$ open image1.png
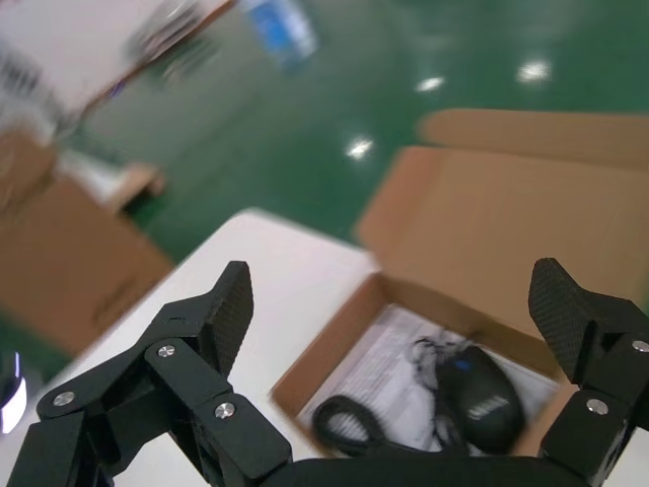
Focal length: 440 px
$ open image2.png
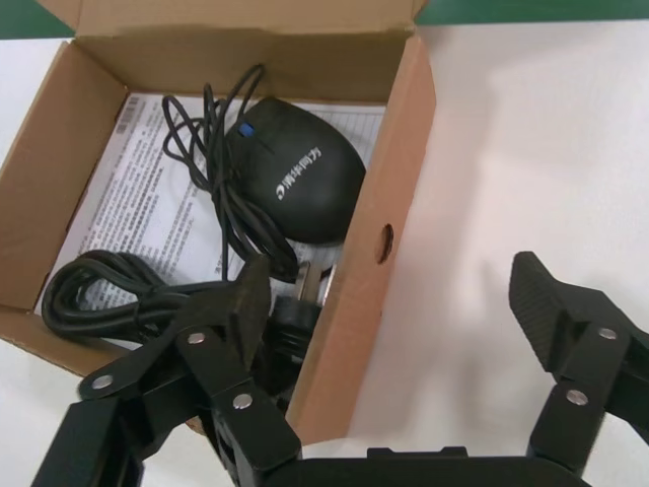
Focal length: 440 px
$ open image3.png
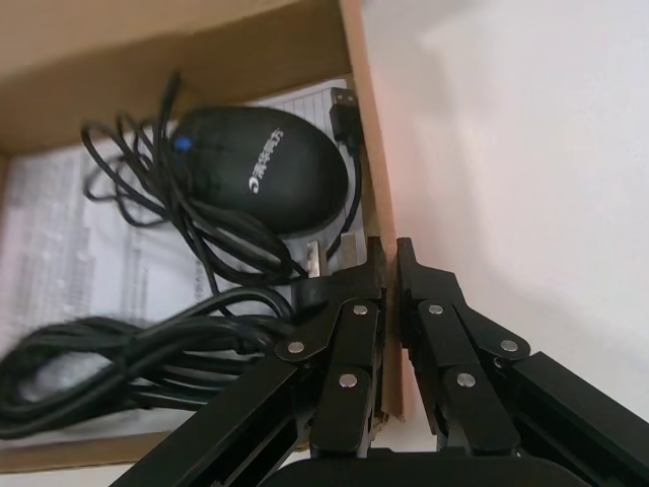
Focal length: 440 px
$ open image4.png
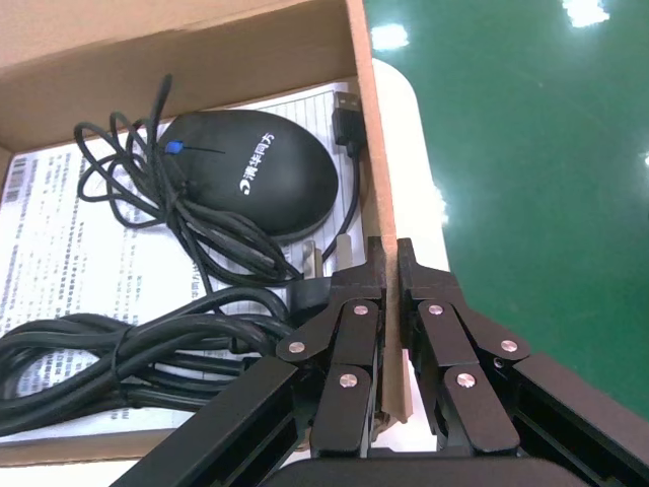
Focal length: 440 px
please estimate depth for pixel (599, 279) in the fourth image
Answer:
Approximately 768 millimetres
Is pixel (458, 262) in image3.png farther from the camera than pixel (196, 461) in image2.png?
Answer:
Nope
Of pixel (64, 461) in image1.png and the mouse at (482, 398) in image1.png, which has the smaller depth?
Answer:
Pixel (64, 461) in image1.png
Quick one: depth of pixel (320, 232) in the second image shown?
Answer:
Approximately 217 millimetres
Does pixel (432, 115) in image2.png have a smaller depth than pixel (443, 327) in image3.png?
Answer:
Nope
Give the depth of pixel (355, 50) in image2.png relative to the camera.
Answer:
Approximately 219 millimetres
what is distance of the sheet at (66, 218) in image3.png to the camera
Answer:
Approximately 259 millimetres
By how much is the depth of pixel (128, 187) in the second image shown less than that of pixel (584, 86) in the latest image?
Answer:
600 millimetres
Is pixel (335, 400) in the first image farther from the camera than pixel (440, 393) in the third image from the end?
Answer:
Yep
